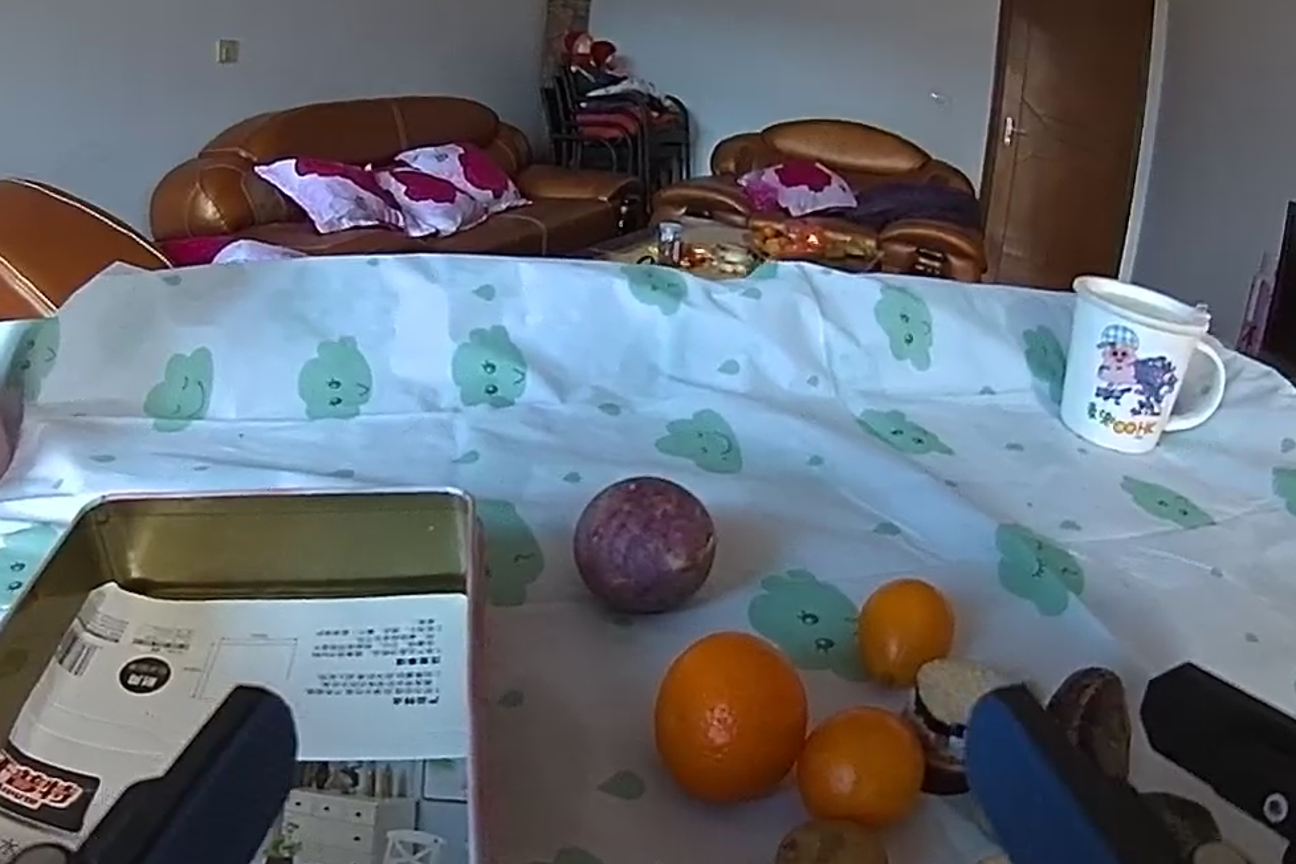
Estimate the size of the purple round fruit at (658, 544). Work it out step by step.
Actual span ≈ 4.9 cm
Edges: (574, 544), (714, 544)
Span in pixels = 714 - 574 = 140 px
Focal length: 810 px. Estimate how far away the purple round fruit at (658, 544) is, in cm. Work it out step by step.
Distance = focal length × actual span / span in pixels = 810 × 4.9 / 140 = 28.4 cm
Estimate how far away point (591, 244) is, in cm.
331.6
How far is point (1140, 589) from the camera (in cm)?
31.8
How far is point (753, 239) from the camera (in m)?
2.368
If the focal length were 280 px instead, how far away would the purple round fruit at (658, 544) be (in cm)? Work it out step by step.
Distance = focal length × actual span / span in pixels = 280 × 4.9 / 140 = 9.8 cm
